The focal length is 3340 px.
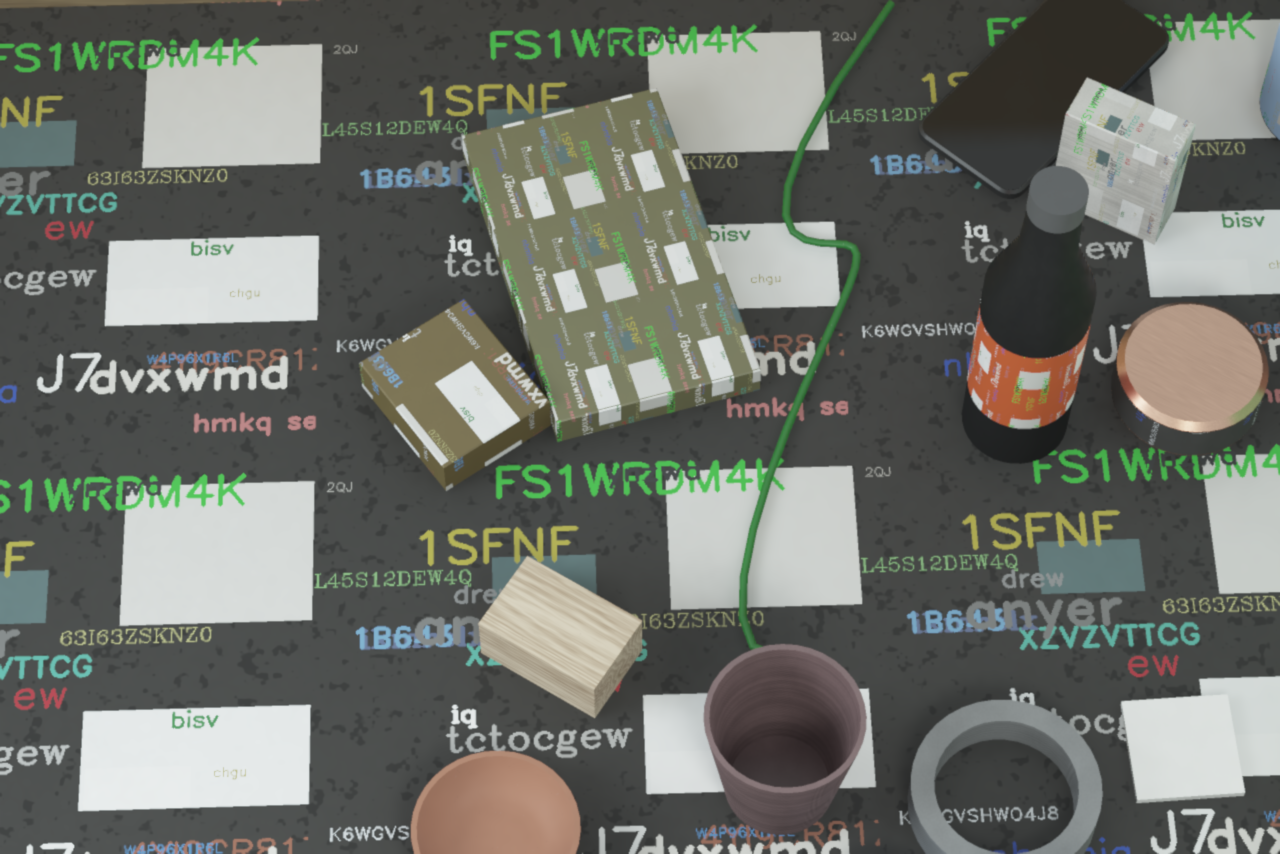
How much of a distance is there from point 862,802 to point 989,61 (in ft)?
1.60

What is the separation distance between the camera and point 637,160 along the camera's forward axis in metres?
1.95

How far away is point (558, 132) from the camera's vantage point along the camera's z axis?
1961 mm

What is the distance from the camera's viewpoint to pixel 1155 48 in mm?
2009

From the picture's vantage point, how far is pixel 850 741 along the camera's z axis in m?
1.73

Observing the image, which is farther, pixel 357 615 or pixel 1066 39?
pixel 1066 39

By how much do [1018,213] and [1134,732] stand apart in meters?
0.34

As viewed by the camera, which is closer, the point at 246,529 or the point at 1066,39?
the point at 246,529

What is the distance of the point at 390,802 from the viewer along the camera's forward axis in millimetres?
1774

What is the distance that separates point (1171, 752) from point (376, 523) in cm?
45.3

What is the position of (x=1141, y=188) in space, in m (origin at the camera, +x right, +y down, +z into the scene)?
(0.287, -0.137, 1.910)

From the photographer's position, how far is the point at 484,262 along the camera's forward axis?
6.374ft

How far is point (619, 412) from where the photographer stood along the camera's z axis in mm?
1874

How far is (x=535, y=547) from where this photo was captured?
1.85 m

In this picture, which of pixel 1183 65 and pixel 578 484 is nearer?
pixel 578 484

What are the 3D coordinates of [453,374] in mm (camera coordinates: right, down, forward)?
(-105, -29, 1873)

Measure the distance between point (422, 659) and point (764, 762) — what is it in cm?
19.5

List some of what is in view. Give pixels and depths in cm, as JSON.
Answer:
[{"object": "block", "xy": [561, 636], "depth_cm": 178.3}, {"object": "box", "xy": [610, 264], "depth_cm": 191.5}]
